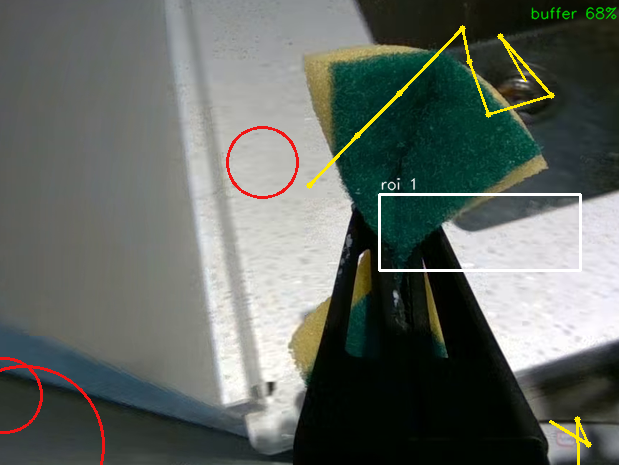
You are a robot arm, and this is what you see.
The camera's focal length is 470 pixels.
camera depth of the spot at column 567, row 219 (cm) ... 31.3
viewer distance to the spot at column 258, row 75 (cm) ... 42.0
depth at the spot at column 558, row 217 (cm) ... 31.4
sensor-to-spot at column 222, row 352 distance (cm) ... 28.3
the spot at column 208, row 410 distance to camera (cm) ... 24.8
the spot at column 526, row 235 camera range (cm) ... 31.2
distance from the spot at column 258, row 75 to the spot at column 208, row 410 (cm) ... 28.9
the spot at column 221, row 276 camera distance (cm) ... 30.9
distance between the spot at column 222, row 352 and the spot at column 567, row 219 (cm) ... 24.8
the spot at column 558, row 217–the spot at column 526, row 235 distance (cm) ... 2.8
